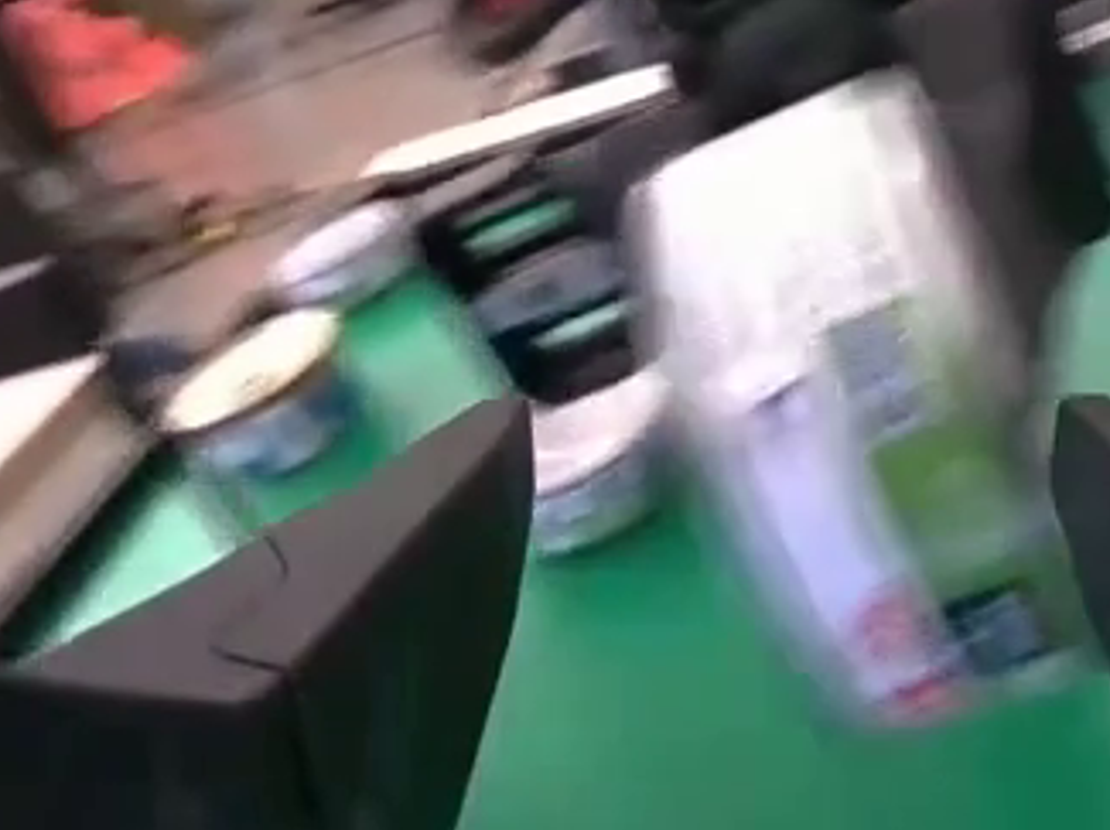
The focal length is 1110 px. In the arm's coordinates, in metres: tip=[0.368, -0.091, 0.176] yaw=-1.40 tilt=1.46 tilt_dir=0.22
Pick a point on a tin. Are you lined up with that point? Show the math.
Tin: at (855, 421)
Spot straight below the gripper: (851, 551)
Error right in the picture ≈ 0.004 m
Error up in the picture ≈ 0.006 m
Picture right, in the arm's axes = (cos(yaw), sin(yaw)) = (cos(-1.40), sin(-1.40)) = (0.170, -0.985)
Picture up, in the arm's axes = (-sin(yaw), cos(yaw)) = (0.985, 0.170)
Move = error right × picture right + error up × picture up = 0.004 × (0.170, -0.985) + 0.006 × (0.985, 0.170) = (0.007, -0.003) m
Target = tip + move = (0.368, -0.091) + (0.007, -0.003) = (0.375, -0.094) m
Length of the move = √(0.007² + (-0.003)²) = 0.008 m
Lined up (within 0.02 m)? 0.008 < 0.02, so yes
